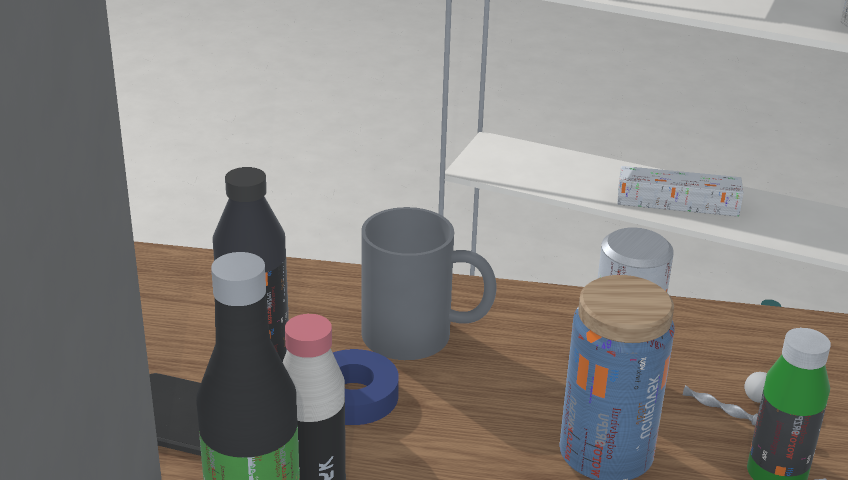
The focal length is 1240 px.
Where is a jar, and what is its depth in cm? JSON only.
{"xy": [616, 377], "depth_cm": 83.3}
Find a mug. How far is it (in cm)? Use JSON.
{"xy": [413, 283], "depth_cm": 96.6}
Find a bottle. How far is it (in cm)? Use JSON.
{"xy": [317, 397], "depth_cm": 79.6}
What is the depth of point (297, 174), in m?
2.537
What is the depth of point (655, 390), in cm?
84.8
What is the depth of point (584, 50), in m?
3.122
